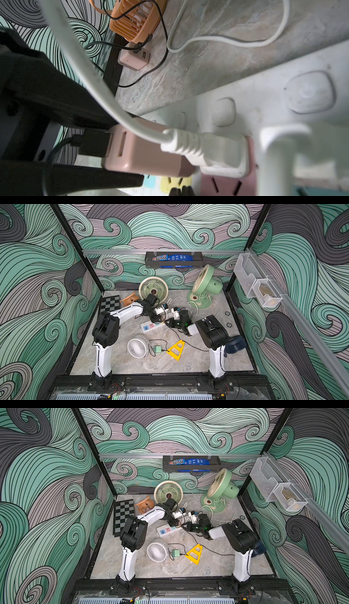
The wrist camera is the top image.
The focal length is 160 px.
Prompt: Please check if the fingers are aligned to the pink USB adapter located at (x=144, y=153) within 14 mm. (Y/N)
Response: N

